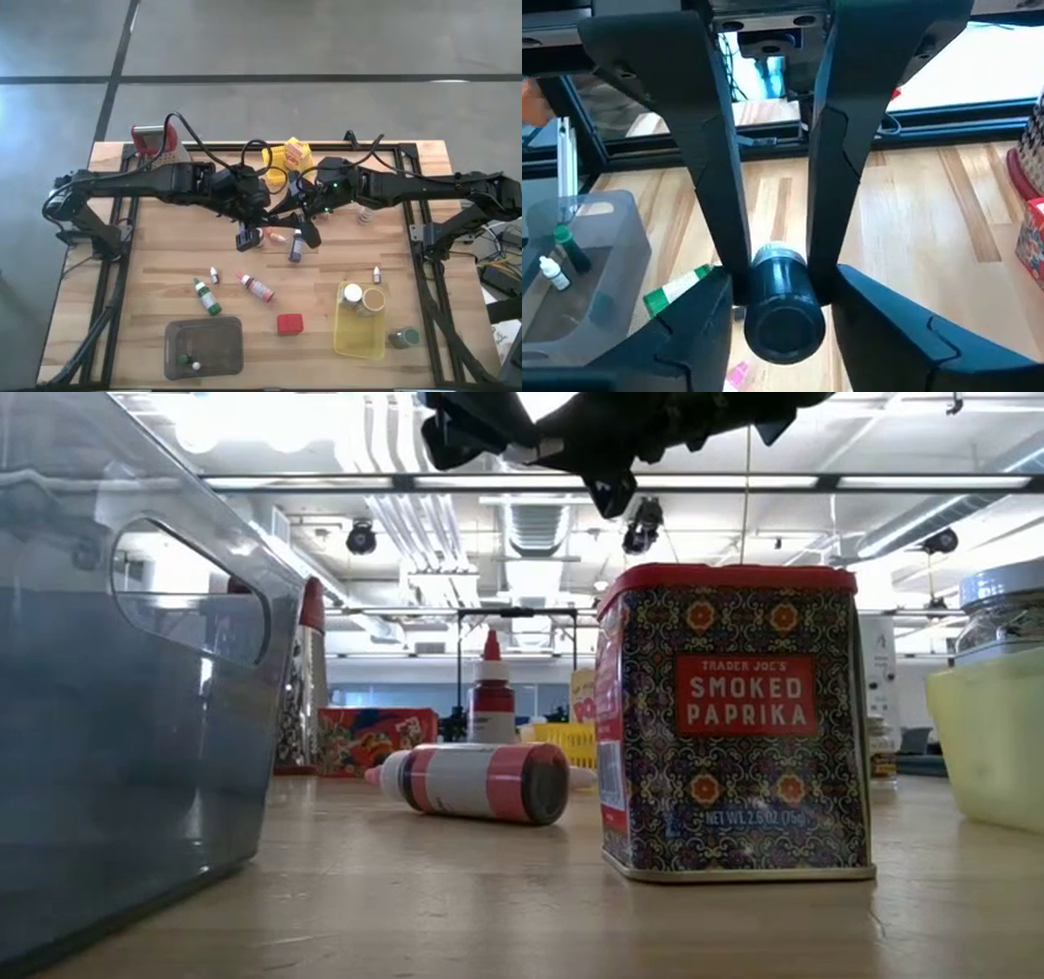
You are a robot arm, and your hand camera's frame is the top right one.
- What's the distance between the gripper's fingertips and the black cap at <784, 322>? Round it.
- roughly 0.02 m
